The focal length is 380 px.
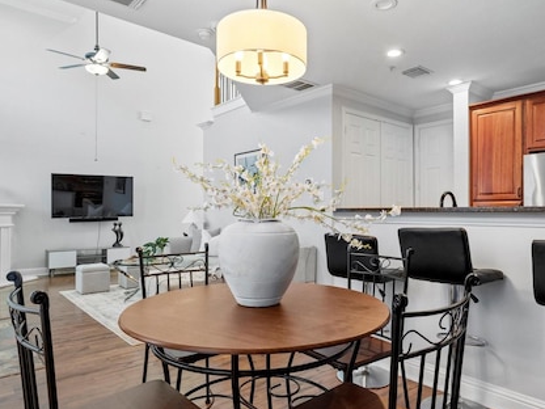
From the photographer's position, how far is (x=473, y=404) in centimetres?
218

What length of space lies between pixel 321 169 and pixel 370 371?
8.74 feet

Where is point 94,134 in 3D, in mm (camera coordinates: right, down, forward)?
(-3465, -1360, 7779)

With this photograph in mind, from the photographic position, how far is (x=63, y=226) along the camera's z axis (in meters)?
7.38

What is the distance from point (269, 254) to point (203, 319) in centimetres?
33

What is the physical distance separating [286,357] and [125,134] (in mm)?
6551

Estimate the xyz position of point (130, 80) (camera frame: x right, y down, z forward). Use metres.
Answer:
(-2.89, -2.52, 8.13)

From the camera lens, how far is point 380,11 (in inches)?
116

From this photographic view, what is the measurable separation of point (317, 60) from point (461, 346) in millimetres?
3376

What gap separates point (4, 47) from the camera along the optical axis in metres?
6.88

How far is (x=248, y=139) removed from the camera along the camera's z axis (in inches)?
244

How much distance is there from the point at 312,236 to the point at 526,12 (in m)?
2.98

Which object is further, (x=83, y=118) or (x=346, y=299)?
(x=83, y=118)

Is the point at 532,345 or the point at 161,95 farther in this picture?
the point at 161,95

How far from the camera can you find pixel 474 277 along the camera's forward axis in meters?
1.22

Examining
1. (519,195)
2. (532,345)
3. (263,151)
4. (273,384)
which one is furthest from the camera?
(519,195)

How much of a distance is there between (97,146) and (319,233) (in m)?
5.34

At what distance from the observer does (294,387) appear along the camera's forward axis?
2.53m

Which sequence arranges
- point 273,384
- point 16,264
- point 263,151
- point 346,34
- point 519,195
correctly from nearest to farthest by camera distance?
point 263,151 < point 273,384 < point 346,34 < point 519,195 < point 16,264

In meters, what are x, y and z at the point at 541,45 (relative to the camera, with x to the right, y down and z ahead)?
(2.50, -1.47, 3.48)

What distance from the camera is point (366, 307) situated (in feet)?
5.04

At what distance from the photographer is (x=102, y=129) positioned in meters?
7.86

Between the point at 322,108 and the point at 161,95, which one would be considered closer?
the point at 322,108
